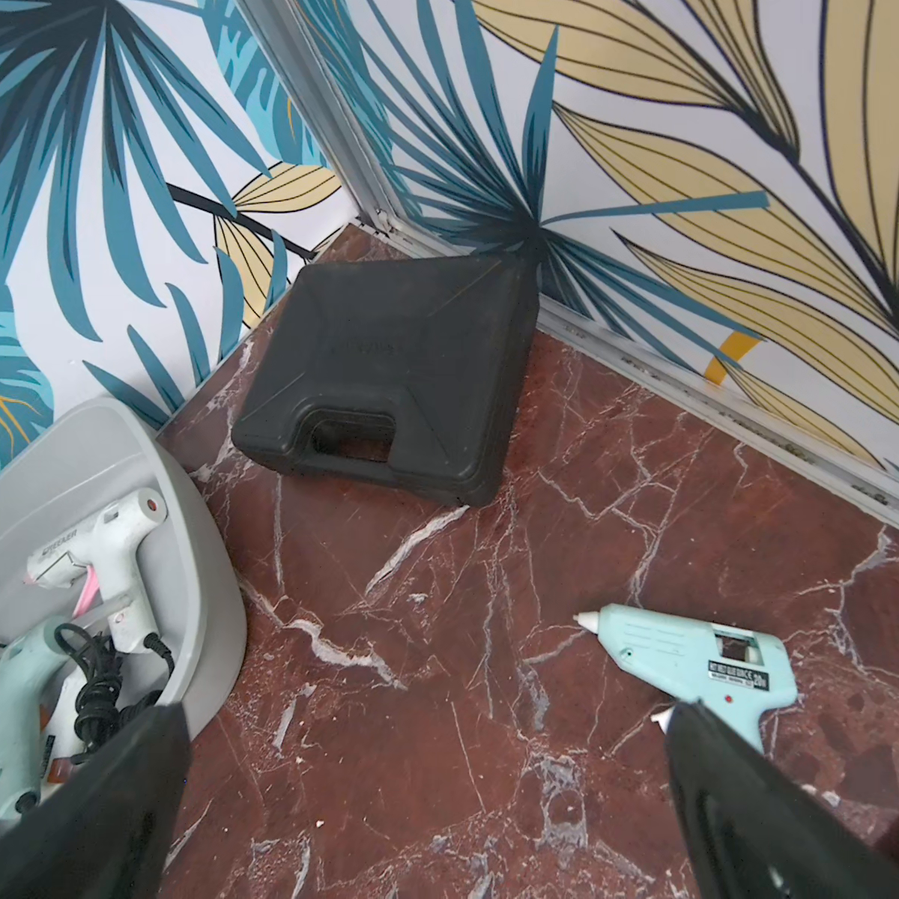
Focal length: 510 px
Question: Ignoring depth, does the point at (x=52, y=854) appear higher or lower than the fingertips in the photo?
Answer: lower

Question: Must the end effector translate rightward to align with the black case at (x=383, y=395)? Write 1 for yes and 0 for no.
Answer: 0

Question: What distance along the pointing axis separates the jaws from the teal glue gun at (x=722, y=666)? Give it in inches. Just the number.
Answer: 5.3

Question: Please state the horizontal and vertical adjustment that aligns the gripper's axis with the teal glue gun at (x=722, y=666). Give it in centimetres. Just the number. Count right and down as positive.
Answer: (16.3, 13.8)

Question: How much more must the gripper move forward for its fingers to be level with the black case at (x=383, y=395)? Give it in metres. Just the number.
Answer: 0.300

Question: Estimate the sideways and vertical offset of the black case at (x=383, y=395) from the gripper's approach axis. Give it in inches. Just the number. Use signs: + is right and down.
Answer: (-1.3, 2.2)

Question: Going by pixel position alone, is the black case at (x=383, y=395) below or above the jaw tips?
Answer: above

